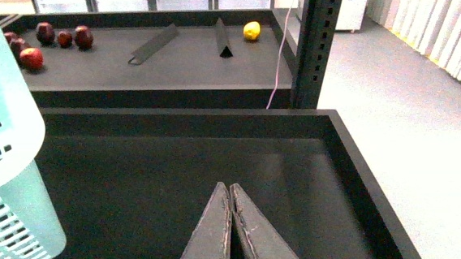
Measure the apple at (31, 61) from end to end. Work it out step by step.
Physical size ≈ 7.5 cm
Endpoints: (31, 48), (31, 69)
Apparent size = 69 - 48 = 21 px
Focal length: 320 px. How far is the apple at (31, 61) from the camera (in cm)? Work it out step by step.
Depth = focal length · physical size / apparent size = 320 · 7.5 / 21 = 114.3 cm
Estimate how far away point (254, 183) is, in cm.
67.4
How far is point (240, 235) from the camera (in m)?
0.079
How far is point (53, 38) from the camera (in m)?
1.367
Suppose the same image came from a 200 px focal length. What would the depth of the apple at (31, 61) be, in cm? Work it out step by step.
Depth = focal length · physical size / apparent size = 200 · 7.5 / 21 = 71.4 cm
